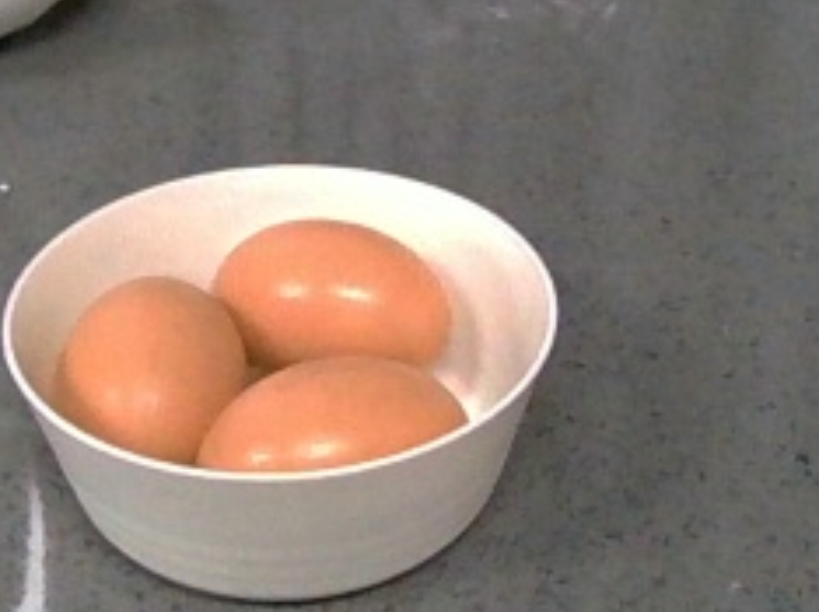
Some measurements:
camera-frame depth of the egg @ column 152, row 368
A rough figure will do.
0.30m.

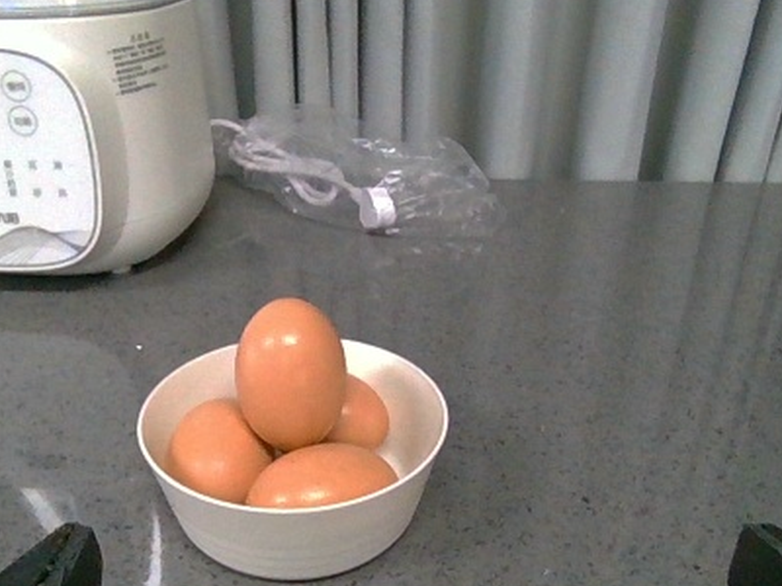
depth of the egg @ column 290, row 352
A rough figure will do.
0.29m.

